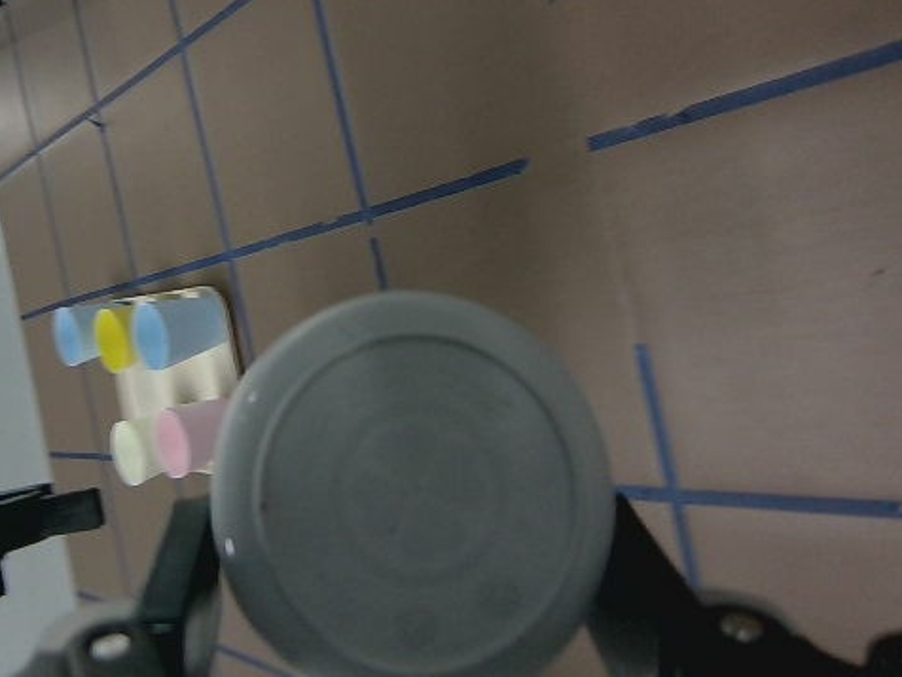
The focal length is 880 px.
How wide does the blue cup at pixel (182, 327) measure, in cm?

Maybe 6.5 centimetres.

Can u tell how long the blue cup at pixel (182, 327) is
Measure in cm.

around 10.4 centimetres

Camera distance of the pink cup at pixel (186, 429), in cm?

Somewhere near 93.7 centimetres.

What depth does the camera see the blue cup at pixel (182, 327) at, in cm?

I'd estimate 94.7 centimetres.

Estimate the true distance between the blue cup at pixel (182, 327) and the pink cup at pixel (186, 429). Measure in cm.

I get 10.8 centimetres.

